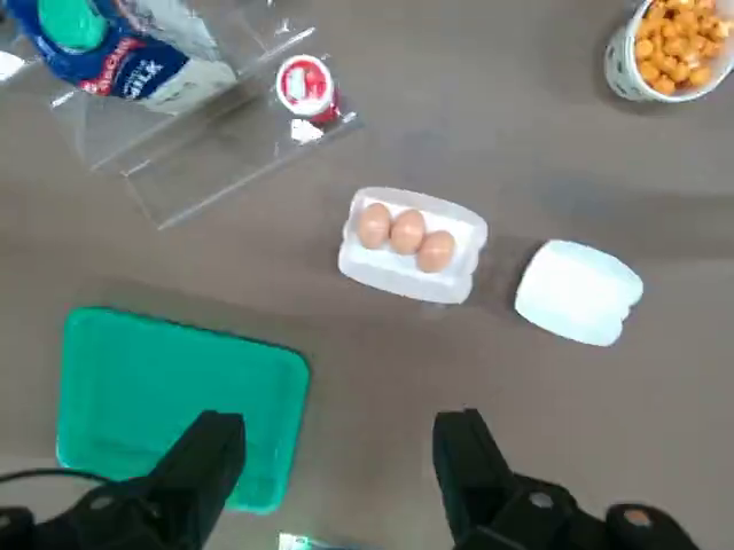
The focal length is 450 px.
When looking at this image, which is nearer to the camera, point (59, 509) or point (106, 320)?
point (106, 320)

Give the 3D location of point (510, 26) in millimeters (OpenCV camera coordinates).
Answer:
(165, -298, 518)

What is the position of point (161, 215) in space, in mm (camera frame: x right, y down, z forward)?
(-275, -84, 579)

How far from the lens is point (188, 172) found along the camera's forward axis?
566 millimetres

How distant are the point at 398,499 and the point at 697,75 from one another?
0.666 meters

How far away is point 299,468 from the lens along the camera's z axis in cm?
66.3

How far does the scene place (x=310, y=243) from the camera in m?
0.583

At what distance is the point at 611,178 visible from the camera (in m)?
0.556

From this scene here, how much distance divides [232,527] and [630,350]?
2.135ft

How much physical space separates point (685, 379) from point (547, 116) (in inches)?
16.35

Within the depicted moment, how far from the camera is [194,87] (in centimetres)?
40.4

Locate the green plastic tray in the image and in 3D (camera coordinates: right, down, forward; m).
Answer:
(173, 395), at (-0.284, 0.168, 0.637)

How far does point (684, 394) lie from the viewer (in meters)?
0.622

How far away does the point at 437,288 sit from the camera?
0.566 metres

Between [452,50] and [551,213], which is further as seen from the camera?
[551,213]

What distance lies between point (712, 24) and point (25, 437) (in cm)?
103.2

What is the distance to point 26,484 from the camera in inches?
26.83

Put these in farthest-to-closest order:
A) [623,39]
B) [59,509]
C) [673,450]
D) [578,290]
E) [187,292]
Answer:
[59,509] > [673,450] > [187,292] > [578,290] > [623,39]
